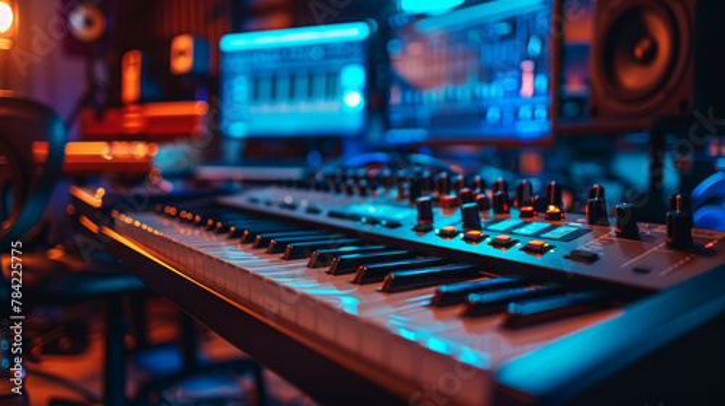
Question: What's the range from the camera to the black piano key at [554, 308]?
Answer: 52.0 centimetres from the camera.

